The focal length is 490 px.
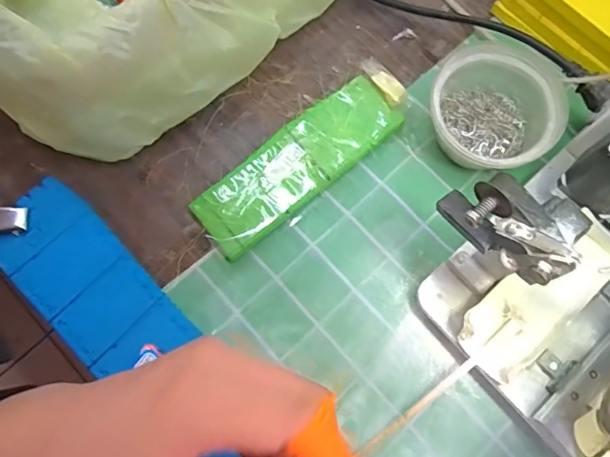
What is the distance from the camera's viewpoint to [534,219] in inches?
9.70

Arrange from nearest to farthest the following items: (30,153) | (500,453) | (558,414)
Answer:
1. (558,414)
2. (500,453)
3. (30,153)

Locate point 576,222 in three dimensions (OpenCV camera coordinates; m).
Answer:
(0.144, -0.003, 0.256)

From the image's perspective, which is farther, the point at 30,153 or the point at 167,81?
the point at 30,153

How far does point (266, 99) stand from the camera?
40.8 cm

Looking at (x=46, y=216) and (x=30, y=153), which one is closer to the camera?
(x=46, y=216)

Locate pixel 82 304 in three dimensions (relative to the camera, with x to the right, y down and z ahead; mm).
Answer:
(-153, 52, 340)

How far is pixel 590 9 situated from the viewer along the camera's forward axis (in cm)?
38.1

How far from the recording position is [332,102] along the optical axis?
0.390 metres

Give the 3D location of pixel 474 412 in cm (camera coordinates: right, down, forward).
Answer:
(12.1, 13.2, 34.8)

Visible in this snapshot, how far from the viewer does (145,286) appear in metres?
0.342

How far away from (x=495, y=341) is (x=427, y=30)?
10.70 inches

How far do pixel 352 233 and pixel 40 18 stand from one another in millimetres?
264

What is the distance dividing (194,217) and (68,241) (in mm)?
89

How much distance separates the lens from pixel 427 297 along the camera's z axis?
347 mm

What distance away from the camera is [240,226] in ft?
1.209

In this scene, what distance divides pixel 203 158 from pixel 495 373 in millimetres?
268

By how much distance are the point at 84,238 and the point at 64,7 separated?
164 mm

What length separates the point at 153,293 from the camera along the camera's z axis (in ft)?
1.121

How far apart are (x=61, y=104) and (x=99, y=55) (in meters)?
0.051

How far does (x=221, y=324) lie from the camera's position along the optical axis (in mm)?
358

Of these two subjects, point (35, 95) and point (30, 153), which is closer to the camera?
point (35, 95)

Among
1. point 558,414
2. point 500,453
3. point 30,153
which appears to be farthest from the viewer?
point 30,153
